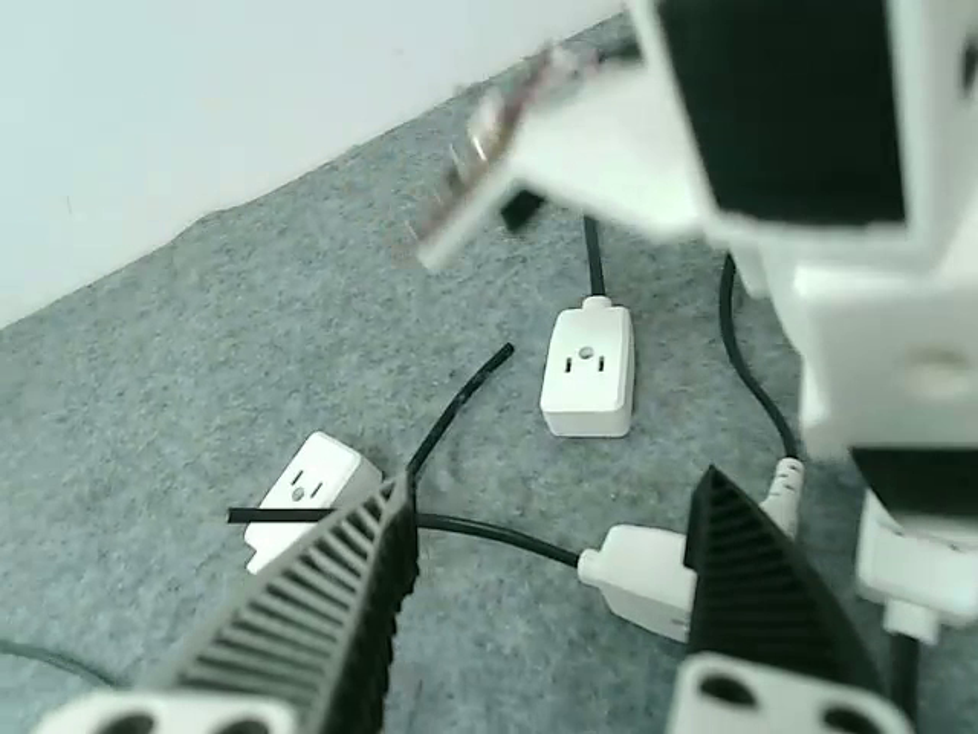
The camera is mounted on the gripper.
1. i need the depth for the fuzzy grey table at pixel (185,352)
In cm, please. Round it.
Approximately 37 centimeters.
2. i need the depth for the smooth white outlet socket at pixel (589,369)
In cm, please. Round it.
Approximately 25 centimeters.
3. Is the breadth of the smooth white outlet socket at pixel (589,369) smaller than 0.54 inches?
no
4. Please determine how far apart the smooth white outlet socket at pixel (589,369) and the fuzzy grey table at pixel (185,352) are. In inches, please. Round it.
Somewhere around 9 inches.
